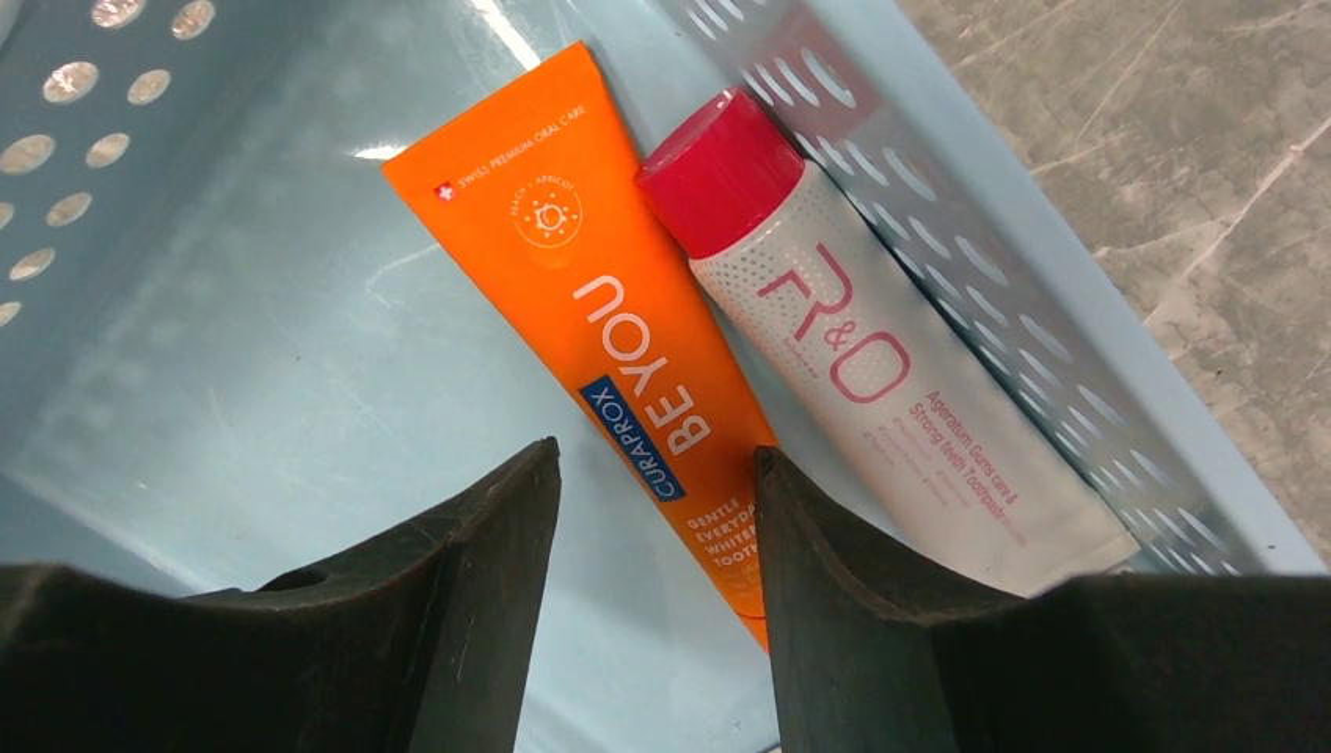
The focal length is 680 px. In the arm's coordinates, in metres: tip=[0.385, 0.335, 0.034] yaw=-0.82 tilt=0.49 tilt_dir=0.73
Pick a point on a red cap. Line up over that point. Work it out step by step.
Red cap: pixel (718, 176)
Where the gripper would land: (651, 458)
Offset right in the image ≈ 0.013 m
Offset up in the image ≈ 0.060 m
Image right, in the arm's axes = (cos(yaw), sin(yaw)) = (cos(-0.82), sin(-0.82)) = (0.682, -0.731)
Image up, in the arm's axes = (-sin(yaw), cos(yaw)) = (0.731, 0.682)
Move = offset right × image right + offset up × image up = 0.013 × (0.682, -0.731) + 0.060 × (0.731, 0.682) = (0.053, 0.031) m
Goal = tip + move = (0.385, 0.335) + (0.053, 0.031) = (0.438, 0.366) m
Distance to move = √(0.053² + 0.031²) = 0.061 m
Lined up before moving (within 0.02 m)? 0.061 ≥ 0.02, so no
